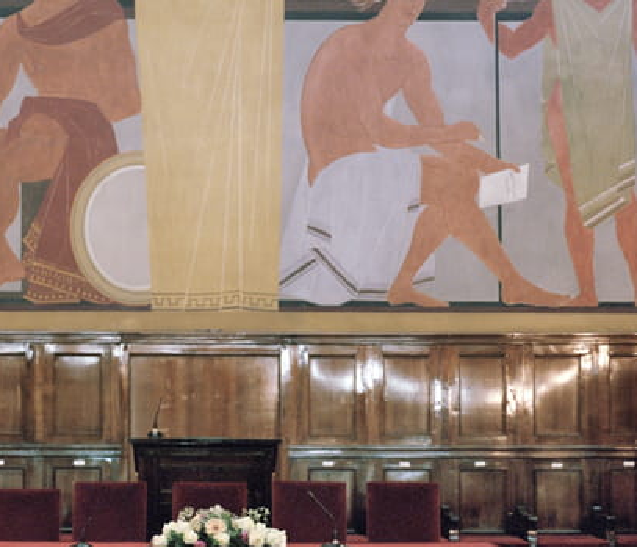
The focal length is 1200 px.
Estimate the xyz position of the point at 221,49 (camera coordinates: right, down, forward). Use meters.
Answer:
(-0.75, -1.74, 9.21)

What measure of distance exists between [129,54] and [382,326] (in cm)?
288

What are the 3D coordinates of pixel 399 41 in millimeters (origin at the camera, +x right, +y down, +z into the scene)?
(628, -1799, 9306)

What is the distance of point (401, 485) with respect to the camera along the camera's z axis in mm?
7491

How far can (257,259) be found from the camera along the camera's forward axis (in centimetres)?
924

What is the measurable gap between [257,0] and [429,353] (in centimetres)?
303

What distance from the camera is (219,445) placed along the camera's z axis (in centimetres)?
797

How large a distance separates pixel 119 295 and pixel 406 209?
2.30 metres

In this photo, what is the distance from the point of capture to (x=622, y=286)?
31.1 ft

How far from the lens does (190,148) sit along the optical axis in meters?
9.19

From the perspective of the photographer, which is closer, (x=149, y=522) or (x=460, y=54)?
(x=149, y=522)

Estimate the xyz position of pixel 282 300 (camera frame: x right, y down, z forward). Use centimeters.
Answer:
(-28, 20, 924)

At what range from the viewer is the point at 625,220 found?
9488 mm

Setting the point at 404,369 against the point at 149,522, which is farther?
the point at 404,369

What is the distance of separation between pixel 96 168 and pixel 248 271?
55.8 inches

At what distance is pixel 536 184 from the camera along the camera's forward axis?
31.0ft

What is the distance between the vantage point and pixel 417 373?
9.33 meters

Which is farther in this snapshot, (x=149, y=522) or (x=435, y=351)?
(x=435, y=351)

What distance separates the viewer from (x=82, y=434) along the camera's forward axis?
9054 millimetres

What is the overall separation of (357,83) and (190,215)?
1649 millimetres

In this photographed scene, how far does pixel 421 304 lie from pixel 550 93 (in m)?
1.92
